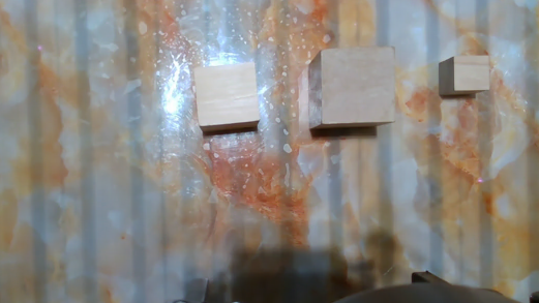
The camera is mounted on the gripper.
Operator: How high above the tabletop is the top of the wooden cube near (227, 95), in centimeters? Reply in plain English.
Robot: Its top is 4.9 centimetres up.
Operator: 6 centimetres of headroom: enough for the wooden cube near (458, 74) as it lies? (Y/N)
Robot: Y
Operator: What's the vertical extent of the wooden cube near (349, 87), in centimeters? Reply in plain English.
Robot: Its top is 6.2 centimetres up.
